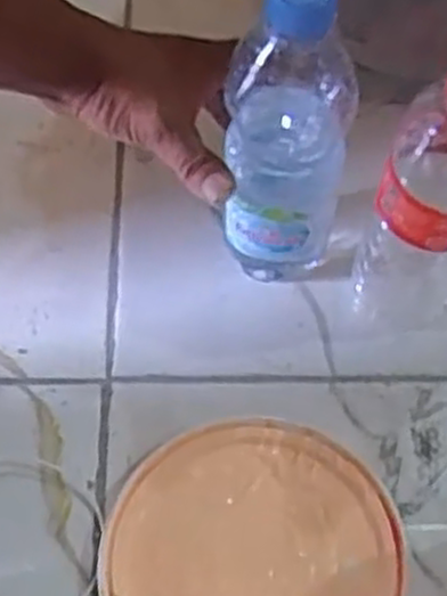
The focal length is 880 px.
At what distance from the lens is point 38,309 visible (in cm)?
59.5

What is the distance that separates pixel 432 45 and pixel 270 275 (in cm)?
19.9

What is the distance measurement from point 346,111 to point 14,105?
292mm

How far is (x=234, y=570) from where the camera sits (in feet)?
1.68

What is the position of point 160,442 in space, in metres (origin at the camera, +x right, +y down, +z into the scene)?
(-0.040, 0.091, 0.549)

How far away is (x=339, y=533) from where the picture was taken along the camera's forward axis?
0.52 m

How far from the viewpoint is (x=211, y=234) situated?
0.61m

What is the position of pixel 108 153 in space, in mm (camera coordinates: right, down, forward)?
(-80, -100, 633)

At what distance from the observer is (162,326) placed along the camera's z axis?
58.9 cm

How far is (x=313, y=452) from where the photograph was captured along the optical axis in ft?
1.78

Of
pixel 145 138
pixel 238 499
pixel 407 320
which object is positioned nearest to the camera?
pixel 145 138

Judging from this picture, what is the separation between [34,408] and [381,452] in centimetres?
22.5

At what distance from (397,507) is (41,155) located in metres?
0.35

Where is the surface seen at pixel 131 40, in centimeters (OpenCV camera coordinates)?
(-4.9, -13.9, 49.6)

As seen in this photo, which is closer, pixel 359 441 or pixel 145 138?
pixel 145 138

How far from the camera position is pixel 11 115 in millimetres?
662

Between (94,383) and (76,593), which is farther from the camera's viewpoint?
(94,383)

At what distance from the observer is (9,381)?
1.896 feet

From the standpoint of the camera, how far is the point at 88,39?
0.48 metres

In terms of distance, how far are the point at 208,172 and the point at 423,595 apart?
275mm

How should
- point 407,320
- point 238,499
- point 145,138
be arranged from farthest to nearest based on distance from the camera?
point 407,320 → point 238,499 → point 145,138

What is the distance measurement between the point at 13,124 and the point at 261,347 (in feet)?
0.82

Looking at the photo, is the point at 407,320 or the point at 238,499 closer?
the point at 238,499
